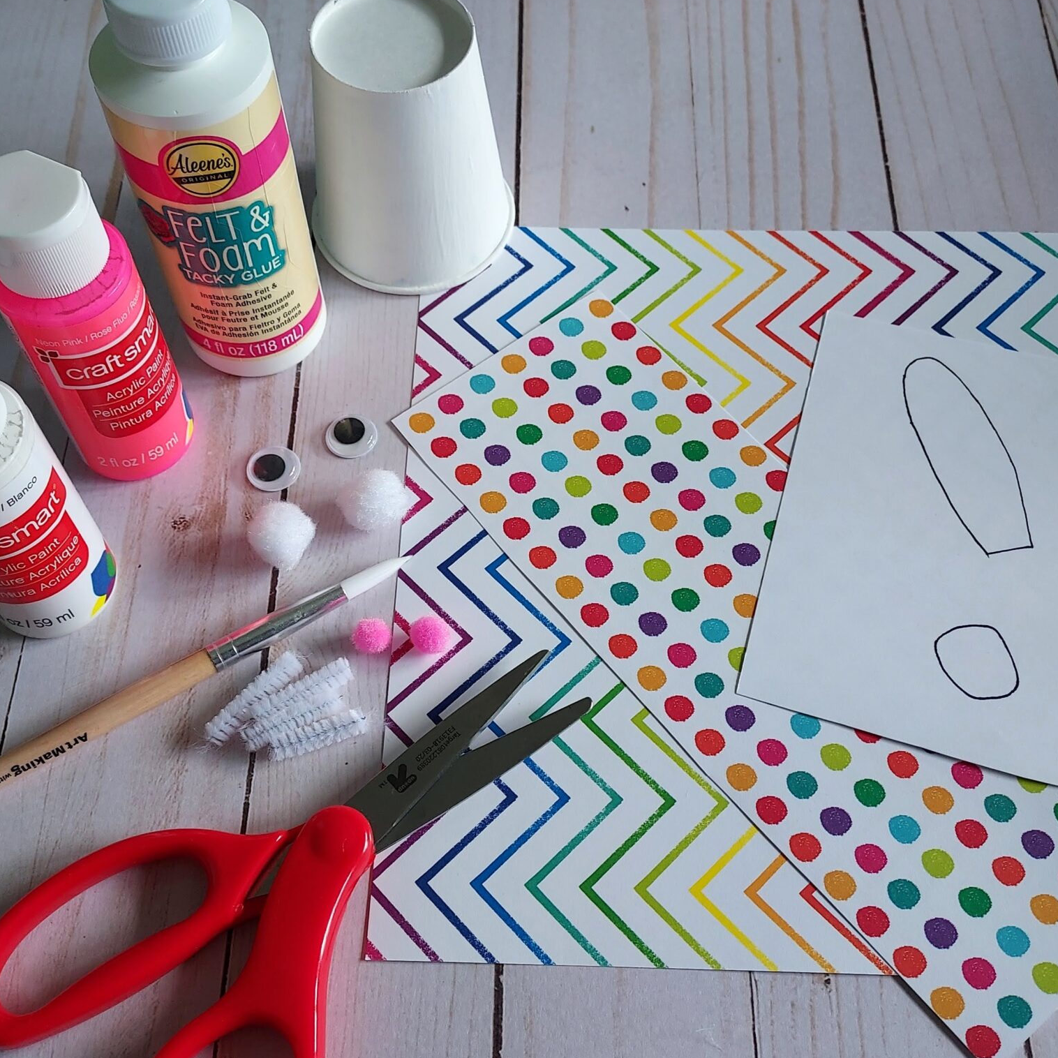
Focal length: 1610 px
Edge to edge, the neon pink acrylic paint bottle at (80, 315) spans 3.6 cm.
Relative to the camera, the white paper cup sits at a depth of 47.6 cm.
